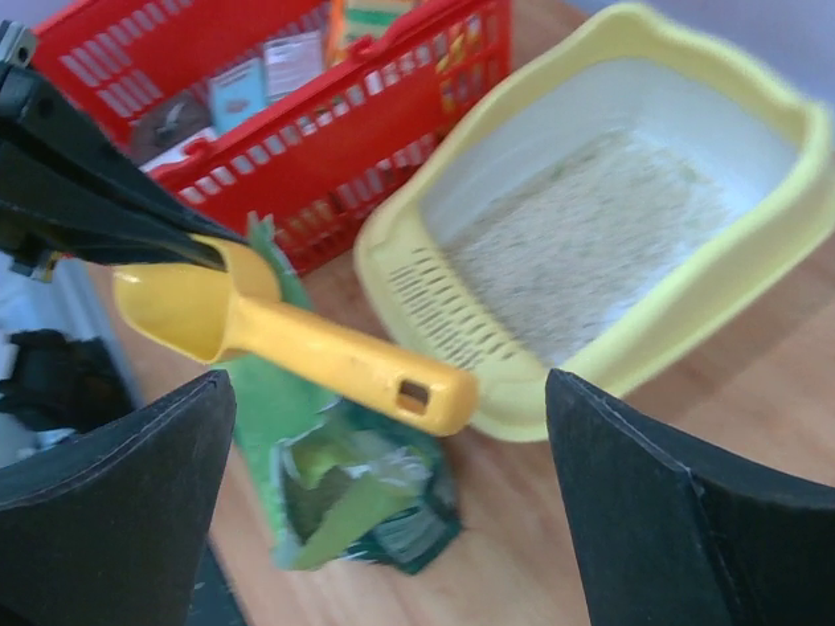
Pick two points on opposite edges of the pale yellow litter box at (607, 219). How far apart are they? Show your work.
True size ≈ 26.7 cm
Endpoints: (497, 88), (705, 337)
Size in pixels = sqrt((705 - 497)^2 + (337 - 88)^2) = 324 px
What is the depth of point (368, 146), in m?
0.521
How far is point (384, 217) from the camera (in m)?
0.528
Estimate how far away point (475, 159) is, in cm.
57.3
